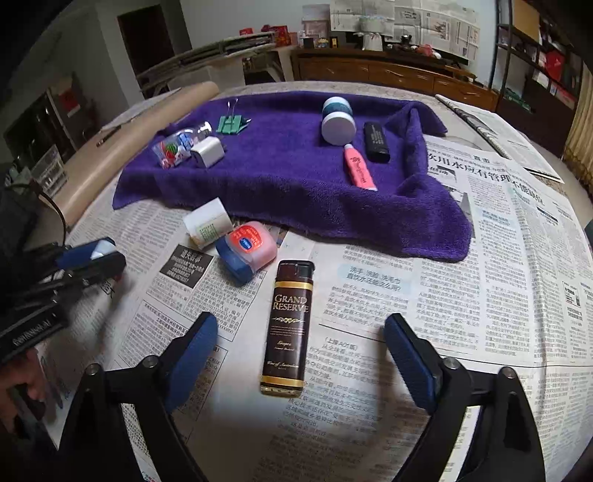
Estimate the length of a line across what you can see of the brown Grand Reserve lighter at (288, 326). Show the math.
Actual span ~ 2.2 cm
Edge pixels: (268, 325), (309, 329)
Span in pixels = sqrt((309 - 268)**2 + (329 - 325)**2) = 41 px
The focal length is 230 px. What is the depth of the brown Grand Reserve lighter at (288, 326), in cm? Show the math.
Distance from the camera = focal length * actual span / span in pixels = 230 * 2.2 / 41 = 12.3 cm
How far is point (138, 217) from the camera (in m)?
0.207
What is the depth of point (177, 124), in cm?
27.1
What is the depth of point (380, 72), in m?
1.362
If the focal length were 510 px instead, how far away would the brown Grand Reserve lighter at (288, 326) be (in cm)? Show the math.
Distance from the camera = focal length * actual span / span in pixels = 510 * 2.2 / 41 = 27.4 cm
